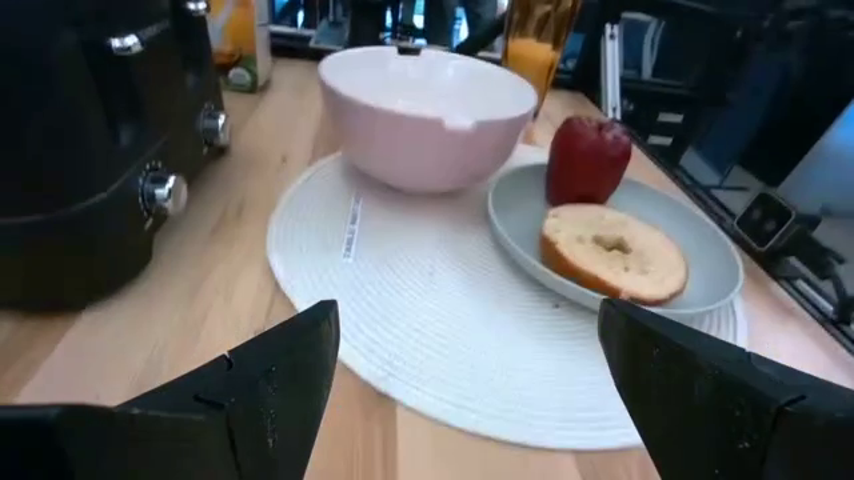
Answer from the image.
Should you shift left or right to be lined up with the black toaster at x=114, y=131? left
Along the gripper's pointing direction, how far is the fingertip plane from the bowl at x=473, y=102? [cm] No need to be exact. 36
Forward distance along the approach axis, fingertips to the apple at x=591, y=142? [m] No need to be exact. 0.25
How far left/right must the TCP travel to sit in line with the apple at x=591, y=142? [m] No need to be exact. right by 0.12
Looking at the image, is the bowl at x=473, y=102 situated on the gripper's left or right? right
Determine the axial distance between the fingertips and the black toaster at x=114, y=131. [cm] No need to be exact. 14
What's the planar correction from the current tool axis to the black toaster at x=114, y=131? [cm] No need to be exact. left by 18 / up by 3
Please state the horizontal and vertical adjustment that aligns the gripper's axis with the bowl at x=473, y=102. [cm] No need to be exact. right by 3 / up by 4
